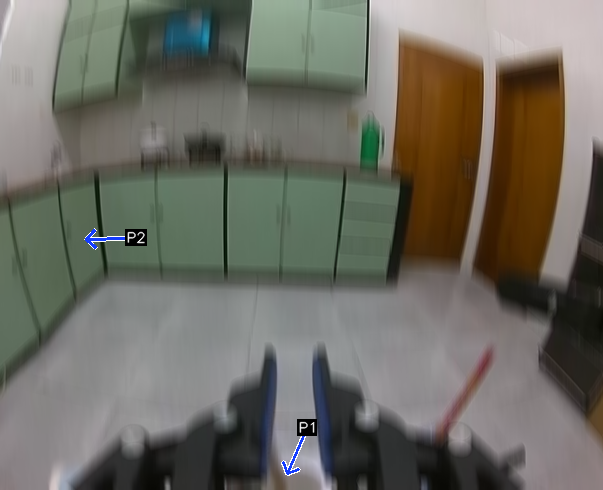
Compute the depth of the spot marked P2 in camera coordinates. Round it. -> The depth is 163 centimetres.
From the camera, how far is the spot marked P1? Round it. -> Roughly 19 centimetres from the viewpoint.
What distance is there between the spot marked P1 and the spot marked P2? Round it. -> It comes to 202 centimetres.
